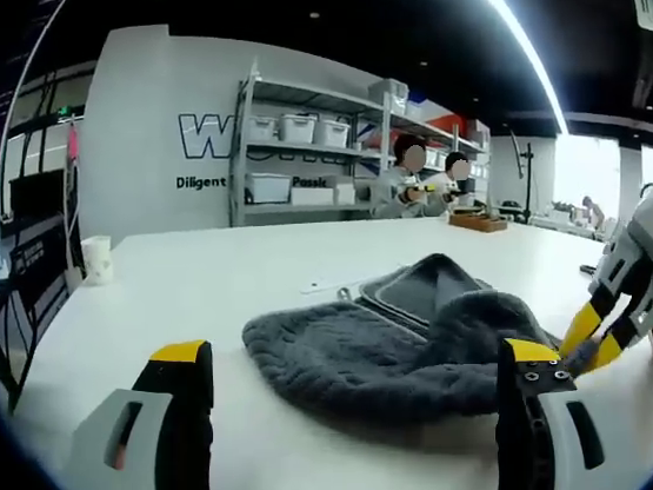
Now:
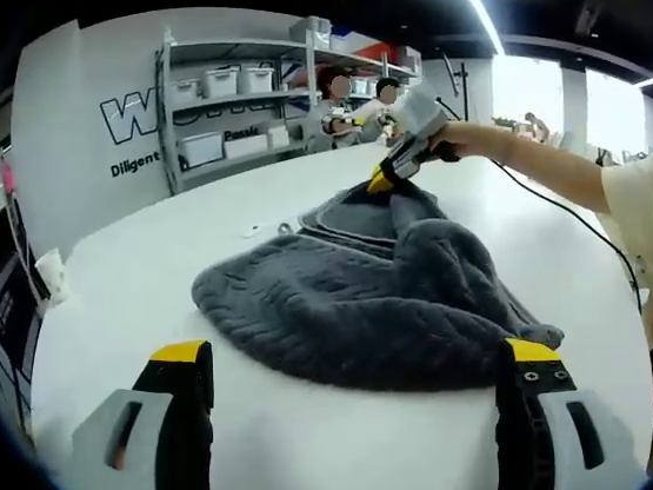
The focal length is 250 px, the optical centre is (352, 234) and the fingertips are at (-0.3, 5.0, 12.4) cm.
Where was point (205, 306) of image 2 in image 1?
[253, 348]
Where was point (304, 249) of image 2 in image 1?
[360, 318]
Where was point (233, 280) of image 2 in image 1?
[286, 332]
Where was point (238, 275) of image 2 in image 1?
[291, 328]
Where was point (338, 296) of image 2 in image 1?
[386, 370]
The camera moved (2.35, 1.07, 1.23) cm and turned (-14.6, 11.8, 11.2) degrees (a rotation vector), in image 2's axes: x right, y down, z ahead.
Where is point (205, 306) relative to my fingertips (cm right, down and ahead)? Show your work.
In image 1: (253, 348)
Lens distortion: too large to triangulate
Estimated depth: about 20.3 cm
Right of the camera: about -14.1 cm
Down from the camera: about 7.0 cm
From the fingertips = (right, down, depth) - fingertips = (-14.1, 7.0, 20.3) - (-0.3, 5.0, 12.4) = (-13.8, 2.0, 7.9) cm
Between the fingers? no
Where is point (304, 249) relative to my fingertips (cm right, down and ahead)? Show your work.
In image 1: (360, 318)
Lens distortion: too large to triangulate
Estimated depth: about 30.1 cm
Right of the camera = (x - centre x) * depth / focal length = (304 - 352) * 30.1 / 250 = -5.8 cm
Down from the camera = (y - centre y) * depth / focal length = (249 - 234) * 30.1 / 250 = 1.8 cm
From the fingertips = (right, down, depth) - fingertips = (-5.8, 1.8, 30.1) - (-0.3, 5.0, 12.4) = (-5.5, -3.2, 17.7) cm
Between the fingers? no
